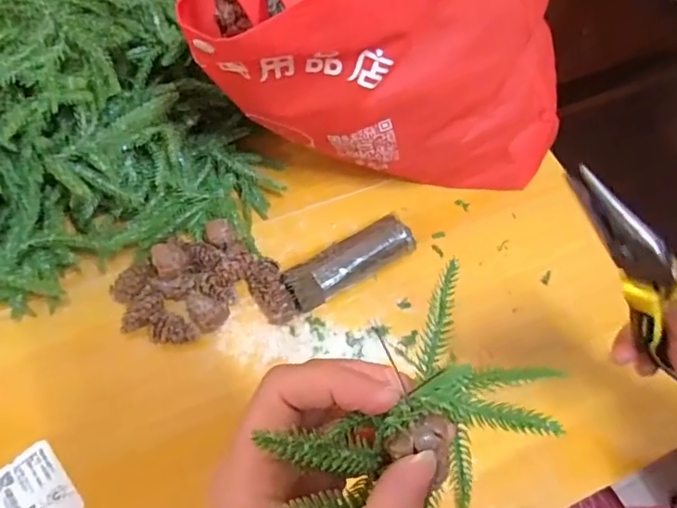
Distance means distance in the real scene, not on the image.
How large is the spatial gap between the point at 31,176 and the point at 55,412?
0.173m

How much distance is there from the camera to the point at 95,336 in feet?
1.369

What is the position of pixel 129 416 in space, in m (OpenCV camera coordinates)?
(-0.154, 0.120, 0.395)

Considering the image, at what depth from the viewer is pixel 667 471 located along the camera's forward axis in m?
0.796

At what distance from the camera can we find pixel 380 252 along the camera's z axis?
1.370 ft

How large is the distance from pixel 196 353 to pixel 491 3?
1.118 feet

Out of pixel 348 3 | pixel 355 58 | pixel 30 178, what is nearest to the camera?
pixel 348 3

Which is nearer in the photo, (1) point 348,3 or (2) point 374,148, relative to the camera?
(1) point 348,3

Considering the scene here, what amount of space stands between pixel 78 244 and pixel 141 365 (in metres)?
0.102

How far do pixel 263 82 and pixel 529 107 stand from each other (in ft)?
0.783

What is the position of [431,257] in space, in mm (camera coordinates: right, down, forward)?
(81, 3, 448)

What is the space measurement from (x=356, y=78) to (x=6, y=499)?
0.362 meters

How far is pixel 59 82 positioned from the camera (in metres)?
0.373

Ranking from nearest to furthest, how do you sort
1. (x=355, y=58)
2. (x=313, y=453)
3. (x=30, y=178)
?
(x=313, y=453), (x=355, y=58), (x=30, y=178)

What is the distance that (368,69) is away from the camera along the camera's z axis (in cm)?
33.4

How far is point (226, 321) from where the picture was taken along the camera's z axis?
0.413 metres

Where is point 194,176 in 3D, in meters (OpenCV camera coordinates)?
(-0.118, -0.064, 0.437)

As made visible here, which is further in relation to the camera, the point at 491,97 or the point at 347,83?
the point at 491,97

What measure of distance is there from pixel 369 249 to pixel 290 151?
144 millimetres

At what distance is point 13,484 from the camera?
36.5cm

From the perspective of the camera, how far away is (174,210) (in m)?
0.432

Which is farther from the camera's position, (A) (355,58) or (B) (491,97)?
(B) (491,97)

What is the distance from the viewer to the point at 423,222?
46.3 cm
